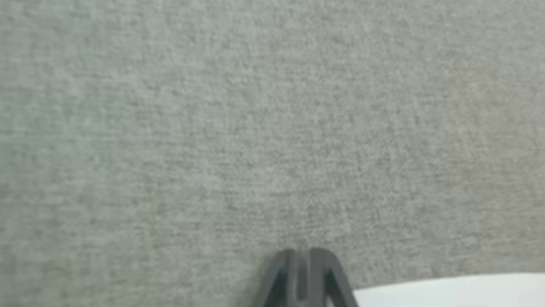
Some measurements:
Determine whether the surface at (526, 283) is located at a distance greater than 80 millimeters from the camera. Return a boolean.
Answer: True
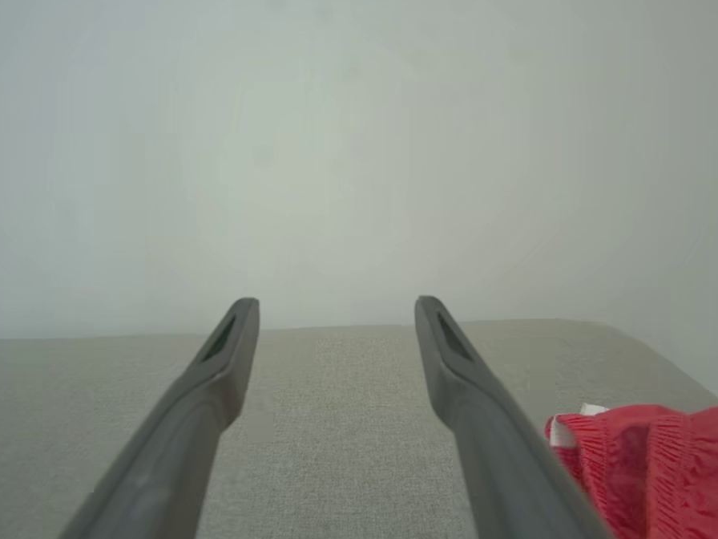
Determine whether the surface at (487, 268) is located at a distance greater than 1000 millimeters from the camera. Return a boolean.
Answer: False
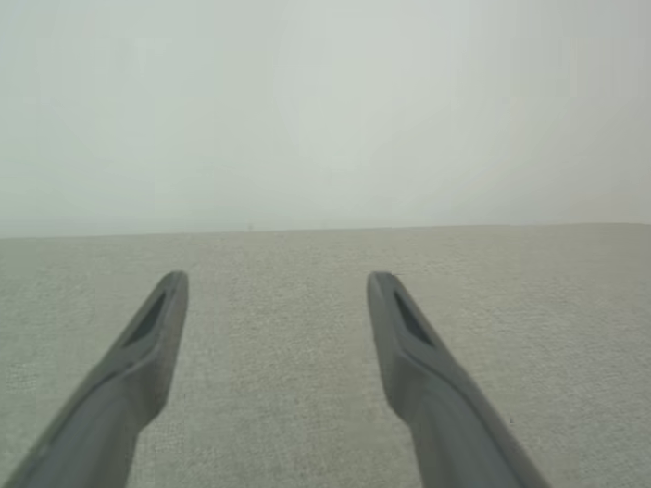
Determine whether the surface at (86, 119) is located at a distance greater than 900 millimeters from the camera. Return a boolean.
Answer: False
